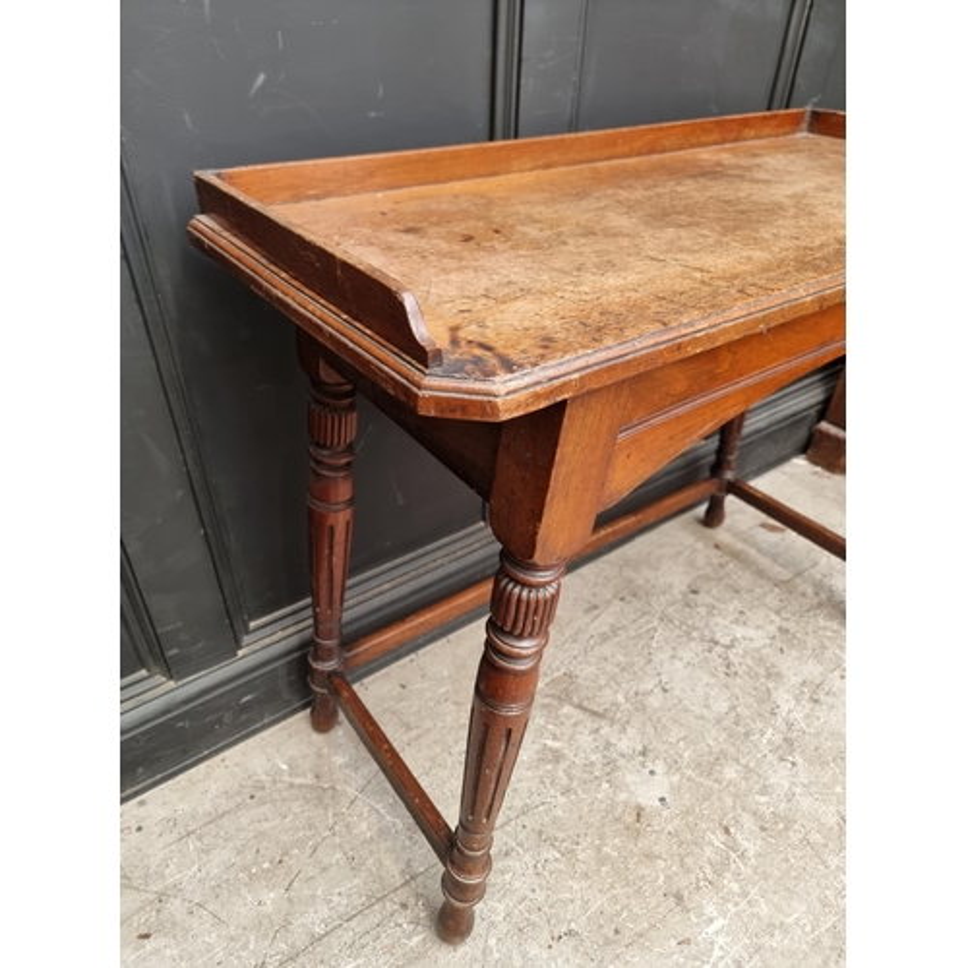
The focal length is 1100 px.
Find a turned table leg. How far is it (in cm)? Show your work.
Location: (496, 726)
Opposite edges: (450, 939), (531, 564)
Apparent size = sqrt((531 - 450)**2 + (939 - 564)**2) = 384 px
Real size ~ 50.8 cm
Depth = focal length * real size / apparent size = 1100 * 50.8 / 384 = 145.5 cm
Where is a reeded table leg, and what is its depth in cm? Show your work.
Location: (328, 519)
Opposite edges: (316, 345), (328, 728)
Apparent size = sqrt((328 - 316)**2 + (728 - 345)**2) = 383 px
Real size ~ 61.6 cm
Depth = focal length * real size / apparent size = 1100 * 61.6 / 383 = 176.9 cm
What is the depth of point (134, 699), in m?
1.888
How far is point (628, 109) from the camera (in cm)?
195.0
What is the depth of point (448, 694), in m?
2.223
